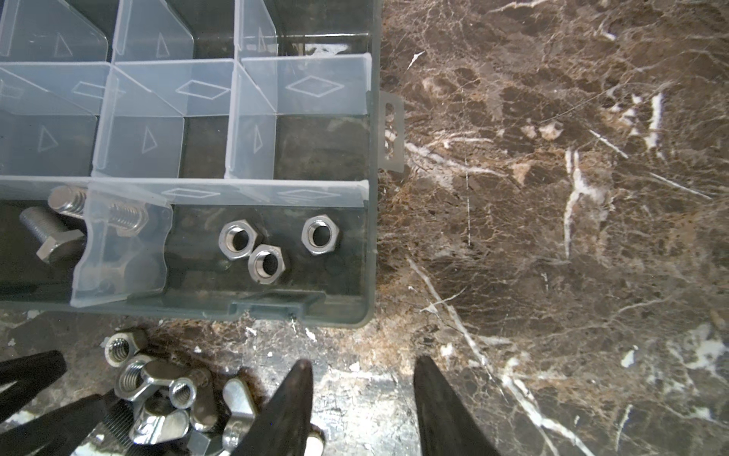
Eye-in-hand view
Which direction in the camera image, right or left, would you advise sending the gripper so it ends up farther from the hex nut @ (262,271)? Right
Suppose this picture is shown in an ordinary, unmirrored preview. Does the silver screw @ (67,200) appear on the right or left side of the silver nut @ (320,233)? Left
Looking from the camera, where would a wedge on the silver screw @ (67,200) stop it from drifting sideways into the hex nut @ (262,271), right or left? Right
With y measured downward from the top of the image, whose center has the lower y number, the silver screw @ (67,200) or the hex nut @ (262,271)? The silver screw
